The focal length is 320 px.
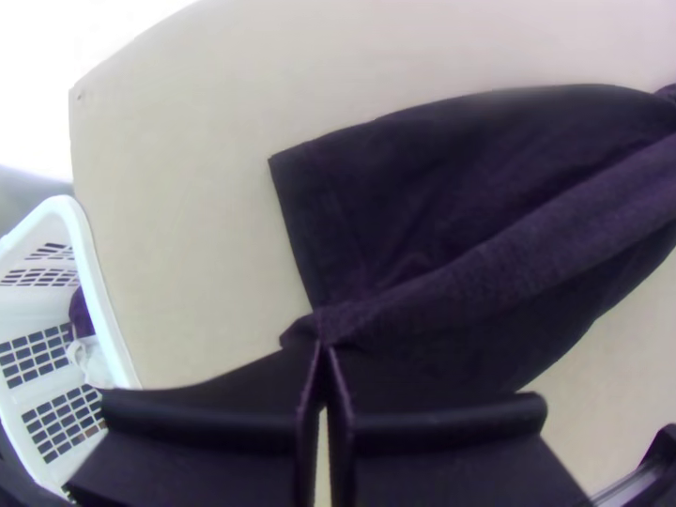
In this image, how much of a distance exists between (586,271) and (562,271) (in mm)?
25

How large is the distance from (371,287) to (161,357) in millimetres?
174

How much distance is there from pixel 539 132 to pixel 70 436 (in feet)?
2.549

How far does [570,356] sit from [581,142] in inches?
6.43

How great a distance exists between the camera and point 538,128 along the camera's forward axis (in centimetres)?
17.8

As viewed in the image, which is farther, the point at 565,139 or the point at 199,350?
the point at 199,350

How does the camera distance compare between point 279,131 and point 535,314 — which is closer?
point 535,314

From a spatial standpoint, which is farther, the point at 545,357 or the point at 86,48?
the point at 86,48

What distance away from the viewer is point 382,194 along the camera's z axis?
193mm

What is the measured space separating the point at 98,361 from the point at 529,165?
661 mm

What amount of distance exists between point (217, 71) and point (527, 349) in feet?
0.985

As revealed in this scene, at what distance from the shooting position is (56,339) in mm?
423

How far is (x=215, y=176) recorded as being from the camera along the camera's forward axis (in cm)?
21.3

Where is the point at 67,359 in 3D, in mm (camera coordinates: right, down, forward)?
(-516, 202, 434)

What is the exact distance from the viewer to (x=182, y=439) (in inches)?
1.43

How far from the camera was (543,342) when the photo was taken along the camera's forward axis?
0.182m

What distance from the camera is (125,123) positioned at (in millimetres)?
216

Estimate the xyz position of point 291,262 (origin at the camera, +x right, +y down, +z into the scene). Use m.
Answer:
(-0.030, 0.006, 0.212)

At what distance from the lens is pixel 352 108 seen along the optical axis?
0.204 m

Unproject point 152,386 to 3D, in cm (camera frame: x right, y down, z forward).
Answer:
(-15.5, 11.2, 22.4)

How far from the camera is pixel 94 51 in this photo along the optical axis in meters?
0.218
